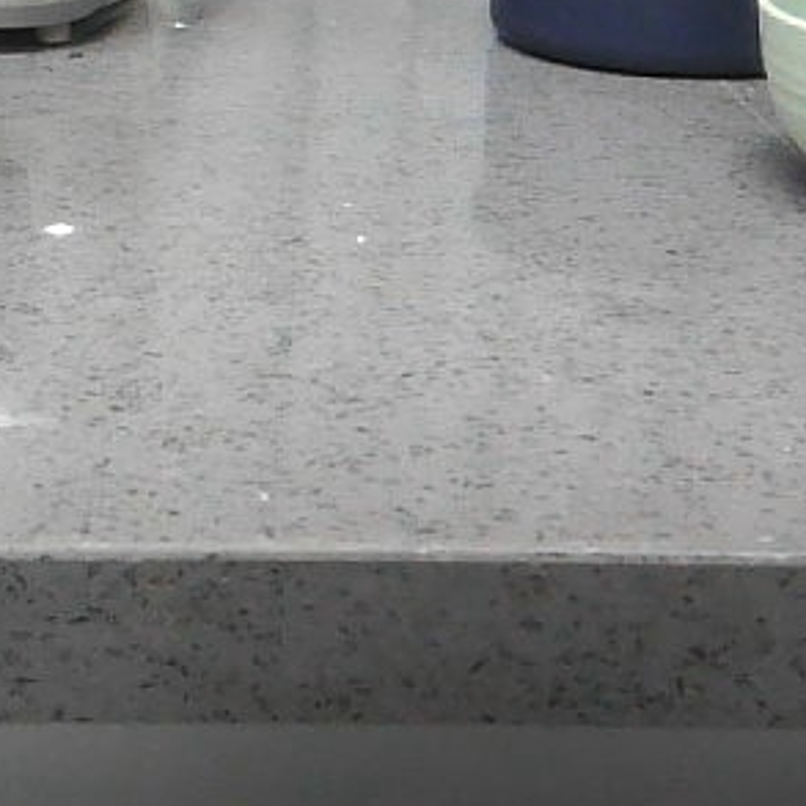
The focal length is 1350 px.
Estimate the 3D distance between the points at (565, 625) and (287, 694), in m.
0.054
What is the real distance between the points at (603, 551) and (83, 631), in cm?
9.6
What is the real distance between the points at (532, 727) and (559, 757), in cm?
0.9
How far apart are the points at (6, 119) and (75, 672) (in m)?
0.379
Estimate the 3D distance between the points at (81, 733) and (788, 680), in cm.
14.2
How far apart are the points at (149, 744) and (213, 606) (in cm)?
5.4
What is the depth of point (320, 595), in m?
0.247
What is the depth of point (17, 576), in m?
0.244
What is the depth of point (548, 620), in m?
0.248
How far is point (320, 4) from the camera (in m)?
0.844
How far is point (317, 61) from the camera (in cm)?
85.5
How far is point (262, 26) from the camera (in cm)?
88.9
